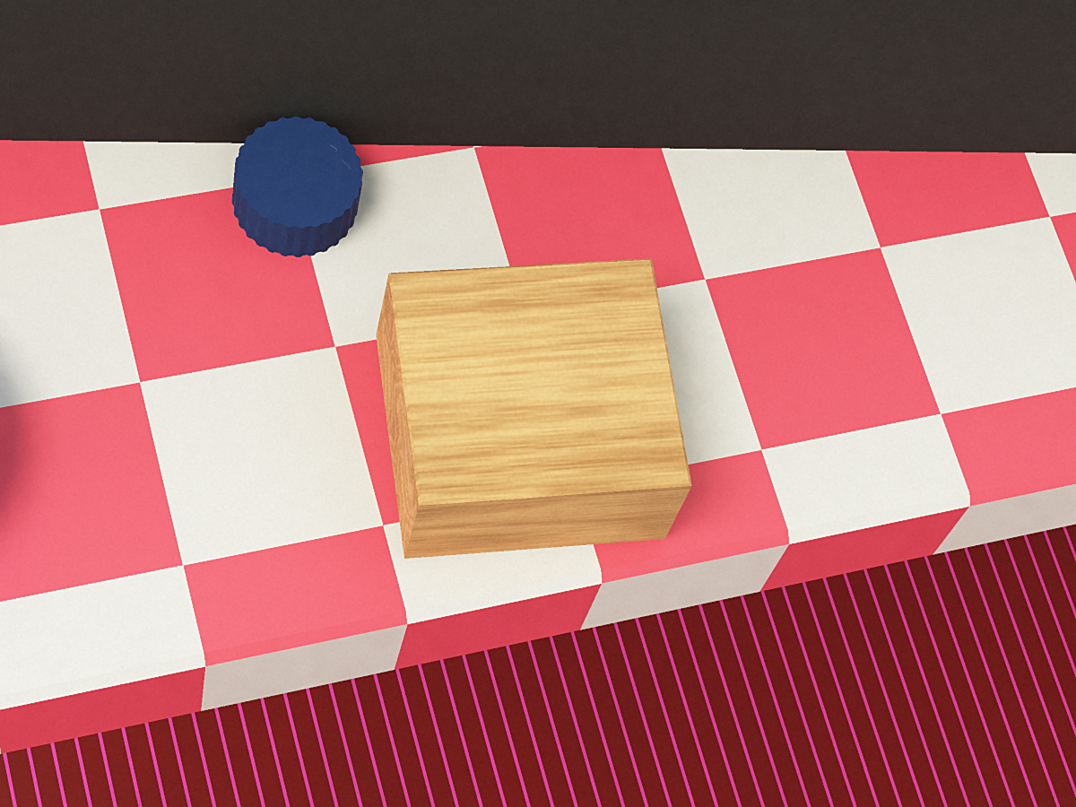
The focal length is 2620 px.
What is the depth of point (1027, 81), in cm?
53.1
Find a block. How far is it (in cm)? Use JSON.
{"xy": [530, 407], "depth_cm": 48.5}
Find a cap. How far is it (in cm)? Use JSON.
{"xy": [297, 186], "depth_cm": 51.5}
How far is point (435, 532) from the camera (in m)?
0.49
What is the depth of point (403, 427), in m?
0.49
